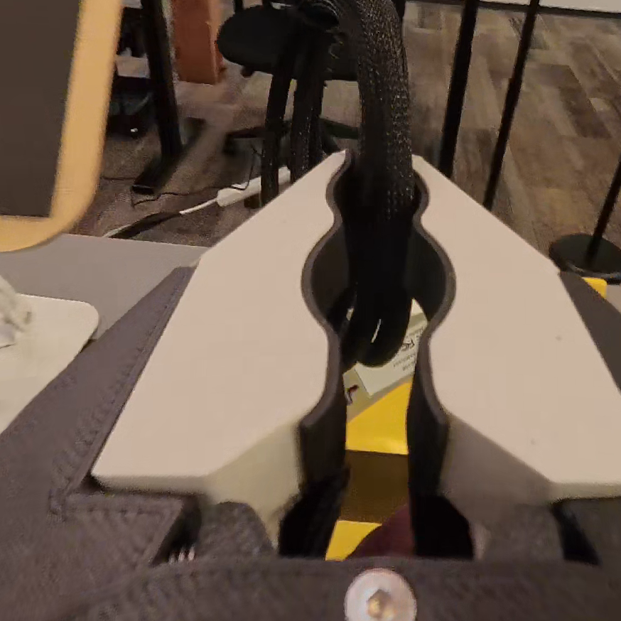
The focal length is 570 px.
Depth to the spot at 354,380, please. Around 0.28m
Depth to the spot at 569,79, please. Around 2.90m
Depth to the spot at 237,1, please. Around 1.81m
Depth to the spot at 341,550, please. Around 0.37m
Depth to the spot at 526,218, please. Around 1.92m
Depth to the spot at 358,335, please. Around 0.13m
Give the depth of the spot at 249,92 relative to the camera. Around 2.69m
